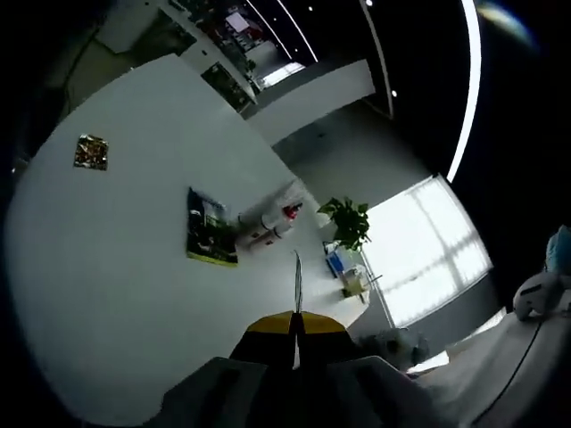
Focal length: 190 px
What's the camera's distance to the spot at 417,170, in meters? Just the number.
2.37

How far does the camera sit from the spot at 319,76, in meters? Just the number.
1.93

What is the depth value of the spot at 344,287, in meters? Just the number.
1.05

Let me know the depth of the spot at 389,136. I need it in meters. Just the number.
2.68

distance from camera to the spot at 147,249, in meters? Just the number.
0.19

